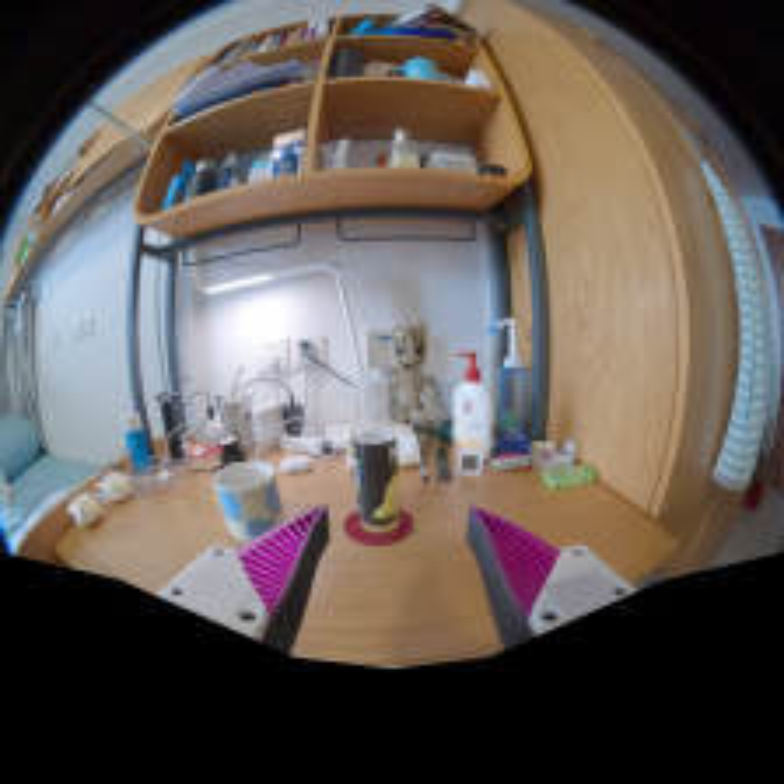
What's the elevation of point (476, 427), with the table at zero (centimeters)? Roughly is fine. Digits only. 7
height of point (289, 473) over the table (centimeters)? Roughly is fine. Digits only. 0
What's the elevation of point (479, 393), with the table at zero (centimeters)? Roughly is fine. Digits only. 13
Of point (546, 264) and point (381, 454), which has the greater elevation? point (546, 264)
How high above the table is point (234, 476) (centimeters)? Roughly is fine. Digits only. 7
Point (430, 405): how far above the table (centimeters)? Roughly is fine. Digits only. 9
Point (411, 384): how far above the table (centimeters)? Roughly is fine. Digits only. 13
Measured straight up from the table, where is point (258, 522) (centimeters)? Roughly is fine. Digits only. 4
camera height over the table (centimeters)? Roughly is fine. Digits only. 24
